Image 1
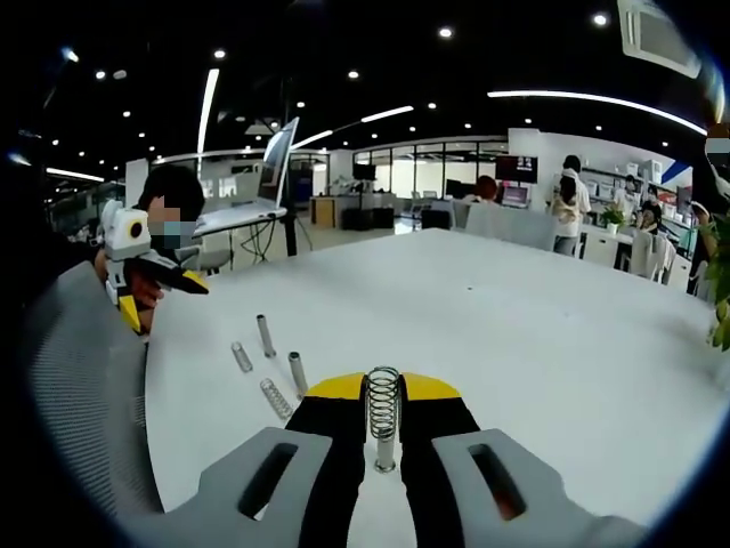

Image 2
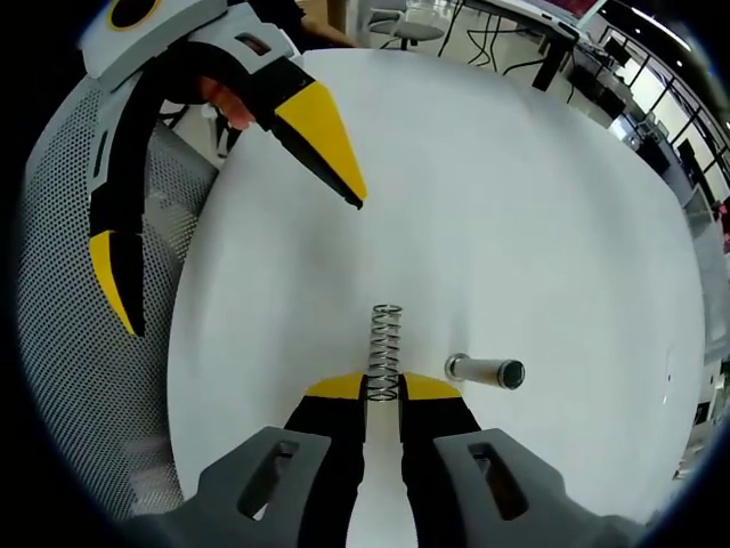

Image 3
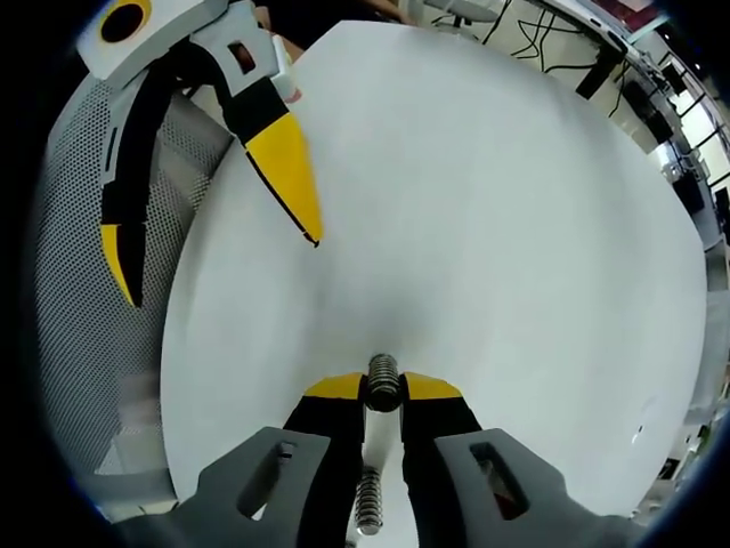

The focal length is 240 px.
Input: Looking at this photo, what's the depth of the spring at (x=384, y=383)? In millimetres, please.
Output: 98 millimeters.
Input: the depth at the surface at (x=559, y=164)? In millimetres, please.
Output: 174 millimeters.
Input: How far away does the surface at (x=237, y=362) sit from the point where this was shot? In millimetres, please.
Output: 139 millimeters.
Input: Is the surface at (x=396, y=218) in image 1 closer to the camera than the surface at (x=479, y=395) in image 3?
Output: No.
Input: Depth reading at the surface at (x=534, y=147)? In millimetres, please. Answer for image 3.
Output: 176 millimeters.
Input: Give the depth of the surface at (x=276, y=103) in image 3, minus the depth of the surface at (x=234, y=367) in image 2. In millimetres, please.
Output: -50 millimeters.
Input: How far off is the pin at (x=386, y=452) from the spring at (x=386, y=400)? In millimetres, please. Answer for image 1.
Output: 67 millimeters.
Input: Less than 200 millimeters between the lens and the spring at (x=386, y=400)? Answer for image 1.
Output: Yes.
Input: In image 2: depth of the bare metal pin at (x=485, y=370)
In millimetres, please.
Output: 85 millimeters.
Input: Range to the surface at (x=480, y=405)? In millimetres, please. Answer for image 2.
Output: 118 millimeters.
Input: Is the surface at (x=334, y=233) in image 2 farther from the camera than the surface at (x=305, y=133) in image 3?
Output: No.
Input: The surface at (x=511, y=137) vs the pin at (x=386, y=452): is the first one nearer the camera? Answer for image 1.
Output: No.
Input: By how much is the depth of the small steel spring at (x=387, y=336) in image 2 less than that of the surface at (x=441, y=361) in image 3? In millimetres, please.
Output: 22 millimeters.
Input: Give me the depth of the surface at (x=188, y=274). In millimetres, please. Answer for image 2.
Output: 134 millimeters.
